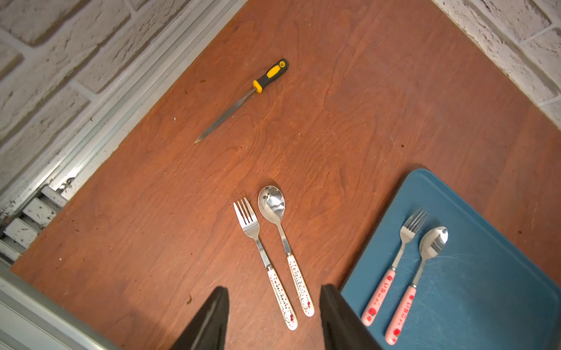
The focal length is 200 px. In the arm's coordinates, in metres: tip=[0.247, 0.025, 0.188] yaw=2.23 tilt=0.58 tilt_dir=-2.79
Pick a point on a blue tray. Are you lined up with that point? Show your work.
Blue tray: at (486, 303)
Where the gripper would land: (251, 227)
Gap right in the picture ≈ 0.393 m
Gap up in the picture ≈ -0.128 m
Picture right, in the arm's axes = (cos(yaw), sin(yaw)) = (cos(2.23), sin(2.23)) = (-0.612, 0.790)
Picture up, in the arm's axes = (-sin(yaw), cos(yaw)) = (-0.790, -0.612)
Move = gap right * picture right + gap up * picture up = 0.393 * (-0.612, 0.790) + (-0.128) * (-0.790, -0.612) = (-0.139, 0.389) m
Target = tip + move = (0.247, 0.025) + (-0.139, 0.389) = (0.108, 0.414) m
Length of the move = sqrt((-0.139)^2 + 0.389^2) = 0.413 m
Lined up (within 0.02 m)? 0.413 >= 0.02, so no
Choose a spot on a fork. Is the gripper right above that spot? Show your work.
Fork: at (244, 212)
Where the gripper would land: (251, 227)
Gap right in the picture ≈ -0.010 m
Gap up in the picture ≈ 0.021 m
Picture right, in the arm's axes = (cos(yaw), sin(yaw)) = (cos(2.23), sin(2.23)) = (-0.612, 0.790)
Picture up, in the arm's axes = (-sin(yaw), cos(yaw)) = (-0.790, -0.612)
Move = gap right * picture right + gap up * picture up = -0.010 * (-0.612, 0.790) + 0.021 * (-0.790, -0.612) = (-0.010, -0.021) m
Target = tip + move = (0.247, 0.025) + (-0.010, -0.021) = (0.237, 0.004) m
Length of the move = sqrt((-0.010)^2 + (-0.021)^2) = 0.023 m
Lined up (within 0.02 m)? 0.023 >= 0.02, so no
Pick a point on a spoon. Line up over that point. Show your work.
Spoon: at (271, 199)
Where the gripper would land: (251, 227)
Gap right in the picture ≈ 0.027 m
Gap up in the picture ≈ 0.038 m
Picture right, in the arm's axes = (cos(yaw), sin(yaw)) = (cos(2.23), sin(2.23)) = (-0.612, 0.790)
Picture up, in the arm's axes = (-sin(yaw), cos(yaw)) = (-0.790, -0.612)
Move = gap right * picture right + gap up * picture up = 0.027 * (-0.612, 0.790) + 0.038 * (-0.790, -0.612) = (-0.047, -0.002) m
Target = tip + move = (0.247, 0.025) + (-0.047, -0.002) = (0.200, 0.023) m
Length of the move = sqrt((-0.047)^2 + (-0.002)^2) = 0.047 m
Lined up to begin with (within 0.02 m)? 0.047 >= 0.02, so no
